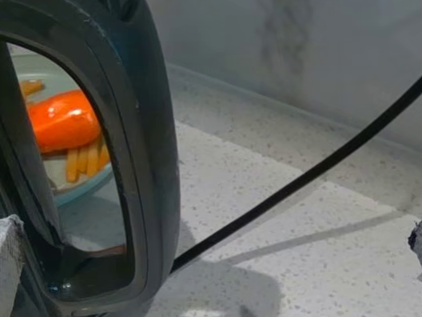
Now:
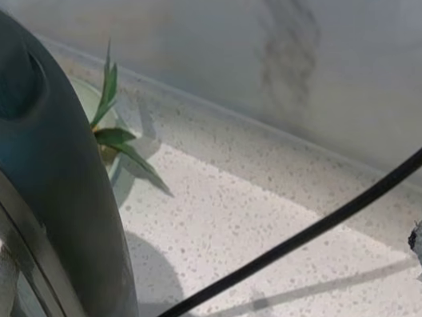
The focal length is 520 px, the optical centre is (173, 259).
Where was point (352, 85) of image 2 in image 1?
[340, 54]
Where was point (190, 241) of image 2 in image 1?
[201, 201]
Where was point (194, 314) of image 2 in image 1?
[207, 261]
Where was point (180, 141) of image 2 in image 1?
[186, 115]
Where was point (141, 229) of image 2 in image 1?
hidden
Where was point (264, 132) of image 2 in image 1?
[264, 102]
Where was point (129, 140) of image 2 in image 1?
hidden
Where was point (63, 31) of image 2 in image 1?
hidden
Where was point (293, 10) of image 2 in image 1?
out of view
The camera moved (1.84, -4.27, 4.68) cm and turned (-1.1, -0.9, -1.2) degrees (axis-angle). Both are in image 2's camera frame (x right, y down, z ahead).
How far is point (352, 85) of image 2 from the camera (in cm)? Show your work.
Match in image 1: (340, 54)
Lens distortion: small
Corrected for the turn = (340, 54) rotated by (1.1, 0.9, 1.2) degrees = (355, 45)
Disparity in y = 45 - 85 = -40 px
Pixels from centre = 45 - 259 = -214 px
Depth = (focal length × move down - pixels from centre × move ahead) / disparity = (520 × (-4.27) - (-214) × 4.68) / (-40) = (-2220.4 - (-1001.52)) / (-40) = -1218.88 / (-40) = 30.5 cm
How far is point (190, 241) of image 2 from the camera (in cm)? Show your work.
Match in image 1: (201, 201)
Lens distortion: small
Corrected for the turn = (201, 201) rotated by (1.1, 0.9, 1.2) degrees = (211, 191)
Disparity in y = 191 - 241 = -50 px
Pixels from centre = 191 - 259 = -68 px
Depth = (focal length × move down - pixels from centre × move ahead) / disparity = (520 × (-4.27) - (-68) × 4.68) / (-50) = (-2220.4 - (-318.24)) / (-50) = -1902.16 / (-50) = 38.0 cm
